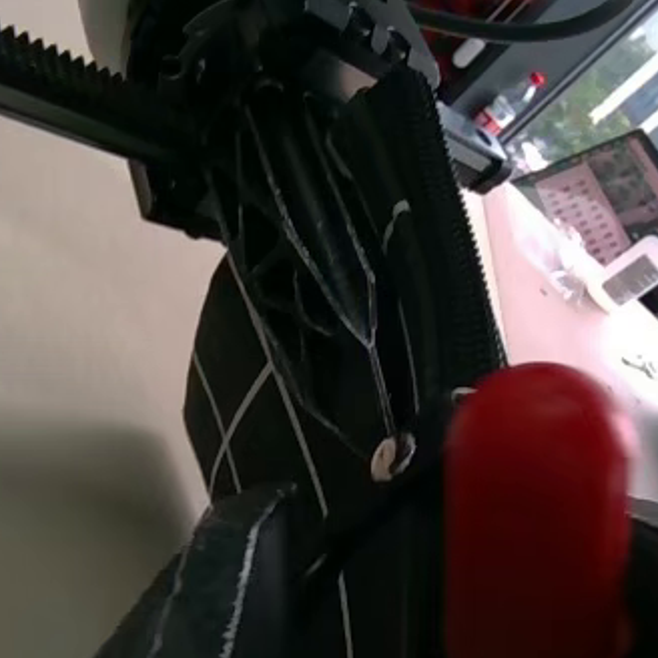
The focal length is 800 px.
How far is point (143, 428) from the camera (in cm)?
21.7
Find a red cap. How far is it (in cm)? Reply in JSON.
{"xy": [536, 444], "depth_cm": 6.8}
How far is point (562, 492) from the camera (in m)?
0.069
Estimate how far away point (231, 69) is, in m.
0.144
